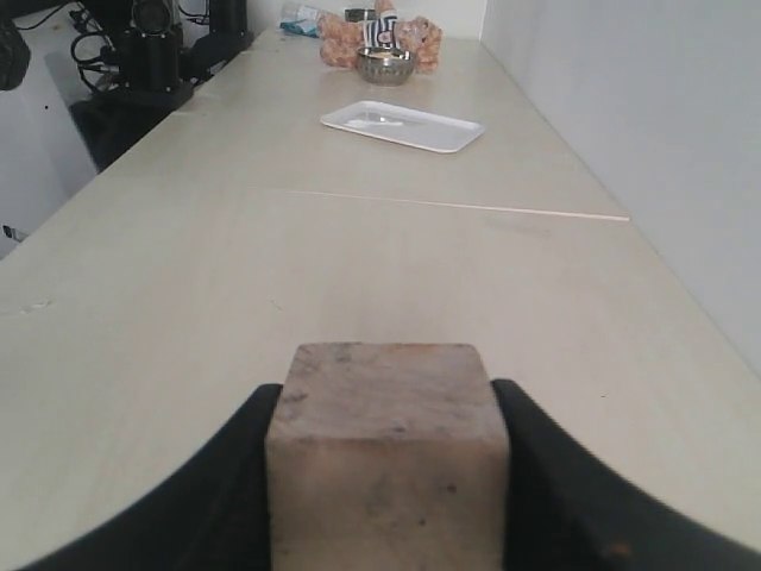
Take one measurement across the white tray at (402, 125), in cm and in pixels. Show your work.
Real size ≈ 26.6 cm
Edges: (333, 111), (472, 141)
Apparent size = sqrt((472 - 333)^2 + (141 - 111)^2) = 142 px
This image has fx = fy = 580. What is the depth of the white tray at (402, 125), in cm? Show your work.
Distance from the camera = focal length * real size / apparent size = 580 * 26.6 / 142 = 108.6 cm
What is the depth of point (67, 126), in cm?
126.7
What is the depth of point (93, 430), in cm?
40.1
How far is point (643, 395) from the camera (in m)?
0.48
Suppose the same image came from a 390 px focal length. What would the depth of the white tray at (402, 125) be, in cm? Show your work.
Distance from the camera = focal length * real size / apparent size = 390 * 26.6 / 142 = 73.1 cm
